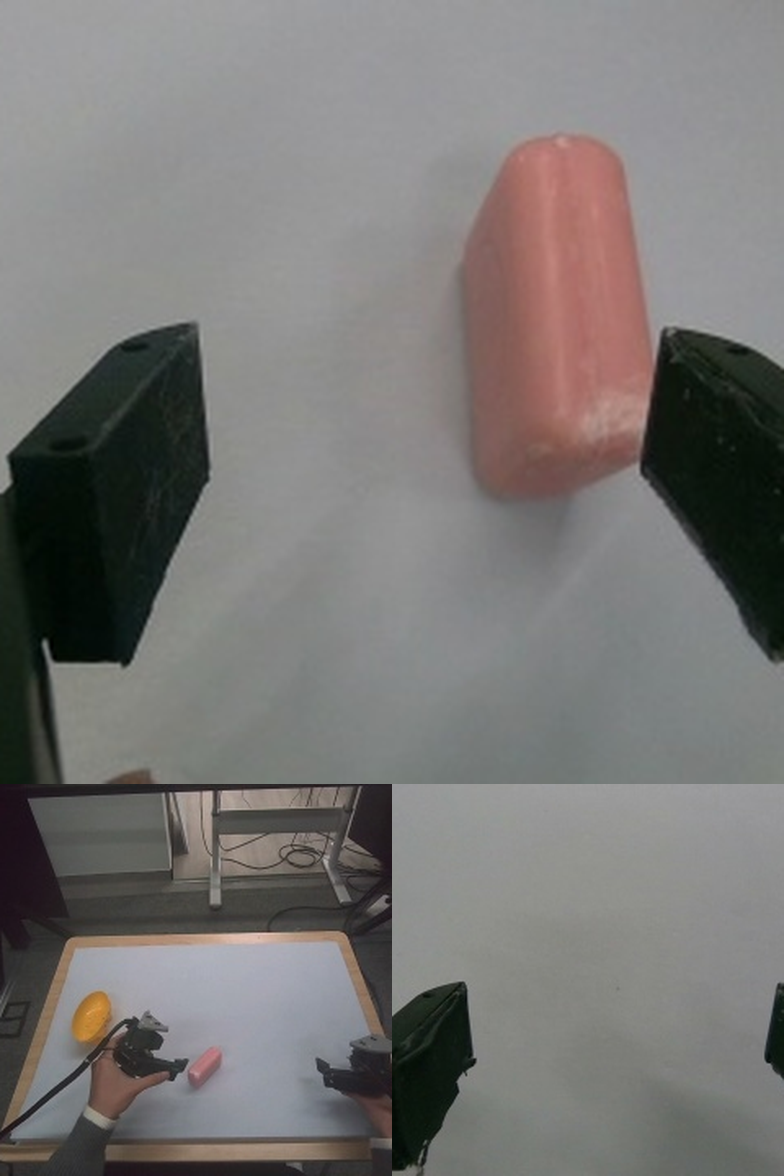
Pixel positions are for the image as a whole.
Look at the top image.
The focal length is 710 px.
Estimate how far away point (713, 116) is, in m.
0.234
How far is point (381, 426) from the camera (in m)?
0.188
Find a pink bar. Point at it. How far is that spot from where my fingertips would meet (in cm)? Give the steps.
Where the fingertips would meet: pixel (446, 432), depth ≈ 11.2 cm
Pink bar: pixel (553, 328), depth ≈ 14.6 cm
Ahead = object depth - fingertip depth = 14.6 - 11.2 = 3.4 cm
Right of the fingertips ≈ 2.5 cm
Down from the fingertips ≈ -2.0 cm
Distance = √(ahead² + right² + down²) = √(3.4² + 2.5² + (-2.0)²) = 4.7 cm
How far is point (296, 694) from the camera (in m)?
0.165
